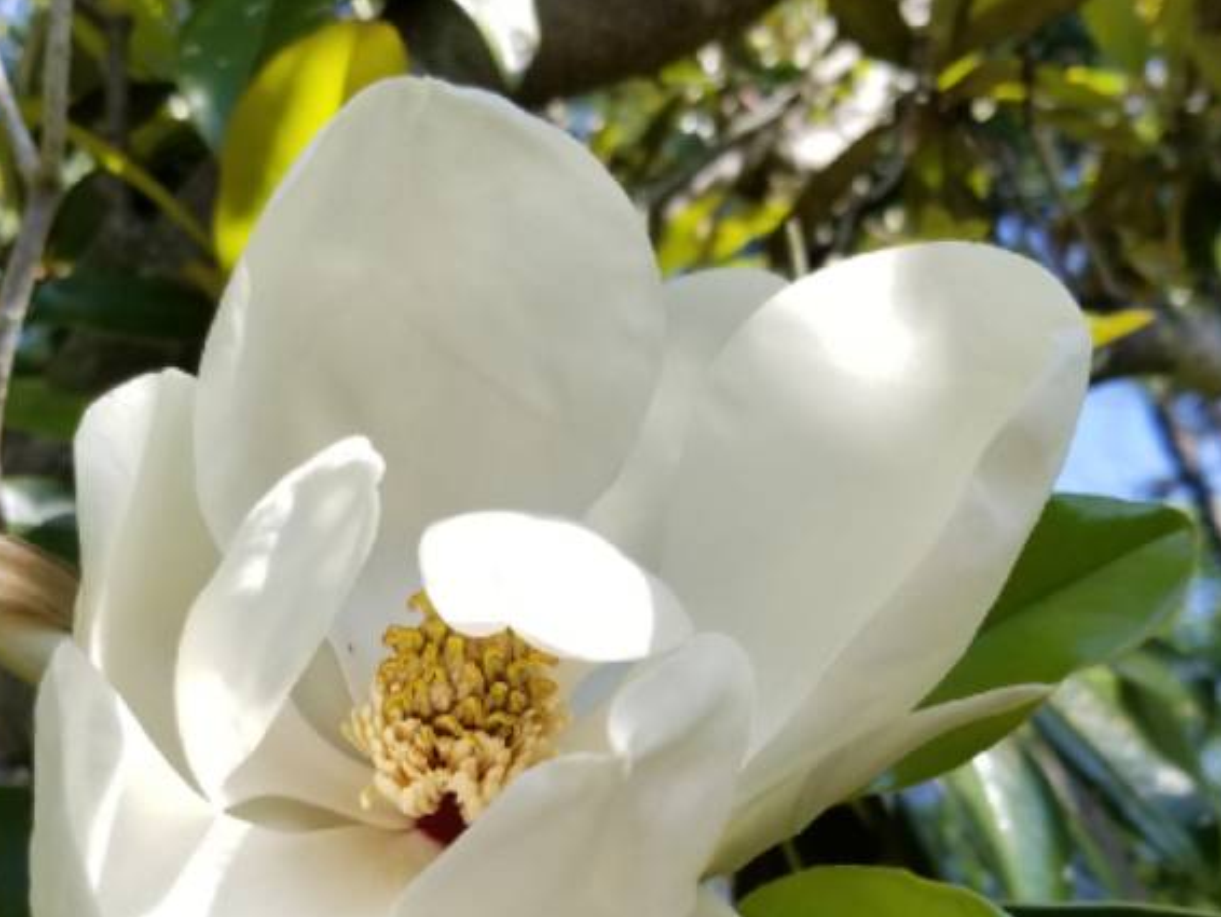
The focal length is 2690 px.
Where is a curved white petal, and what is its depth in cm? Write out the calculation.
Position in the image: (434, 324)
Endpoints: (227, 531), (577, 143)
Apparent span = sqrt((577 - 227)^2 + (531 - 143)^2) = 523 px
Actual span: about 9.4 cm
Distance from the camera = focal length * actual span / apparent span = 2690 * 9.4 / 523 = 48.3 cm
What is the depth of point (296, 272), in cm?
48.0
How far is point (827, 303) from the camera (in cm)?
46.4
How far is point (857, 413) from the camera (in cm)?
46.5
